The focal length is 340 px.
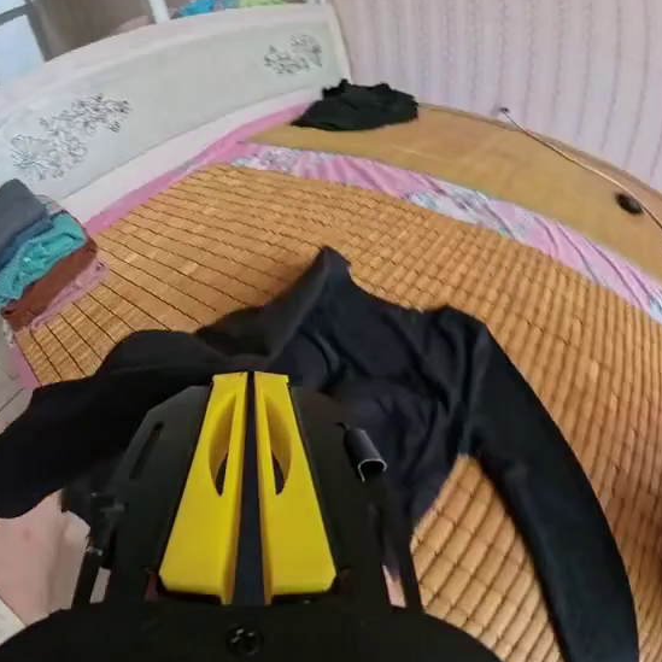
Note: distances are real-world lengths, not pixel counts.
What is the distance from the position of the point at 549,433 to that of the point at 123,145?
1.314 metres

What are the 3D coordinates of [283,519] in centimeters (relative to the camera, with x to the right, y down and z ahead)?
(-0.9, 4.0, 6.5)

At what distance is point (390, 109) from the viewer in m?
1.273

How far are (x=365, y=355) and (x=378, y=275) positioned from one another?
18.9cm

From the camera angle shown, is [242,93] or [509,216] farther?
[242,93]

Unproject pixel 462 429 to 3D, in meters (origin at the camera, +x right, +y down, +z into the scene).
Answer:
(0.170, 0.118, 0.408)

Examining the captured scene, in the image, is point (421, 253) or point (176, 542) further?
point (421, 253)

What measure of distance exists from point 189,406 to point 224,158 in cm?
120.7

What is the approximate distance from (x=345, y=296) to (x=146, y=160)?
93.3 centimetres

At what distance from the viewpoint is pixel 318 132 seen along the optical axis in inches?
47.10

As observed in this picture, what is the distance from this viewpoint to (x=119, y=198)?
958 mm

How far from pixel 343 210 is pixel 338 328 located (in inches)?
14.98

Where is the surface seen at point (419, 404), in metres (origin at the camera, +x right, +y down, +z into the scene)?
(0.114, 0.090, 0.426)

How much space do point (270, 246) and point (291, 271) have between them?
100 mm

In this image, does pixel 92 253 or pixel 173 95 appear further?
pixel 173 95

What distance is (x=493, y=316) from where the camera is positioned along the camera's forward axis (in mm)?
548

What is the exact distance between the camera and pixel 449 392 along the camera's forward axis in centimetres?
43.9

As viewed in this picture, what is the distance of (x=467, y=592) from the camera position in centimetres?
28.7

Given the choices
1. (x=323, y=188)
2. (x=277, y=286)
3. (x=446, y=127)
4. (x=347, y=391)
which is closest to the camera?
(x=347, y=391)

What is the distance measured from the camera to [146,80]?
857 mm

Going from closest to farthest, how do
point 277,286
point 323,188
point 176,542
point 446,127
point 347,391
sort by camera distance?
point 176,542, point 347,391, point 277,286, point 323,188, point 446,127

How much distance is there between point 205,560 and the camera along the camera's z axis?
0.053 meters

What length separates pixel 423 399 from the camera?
1.418ft
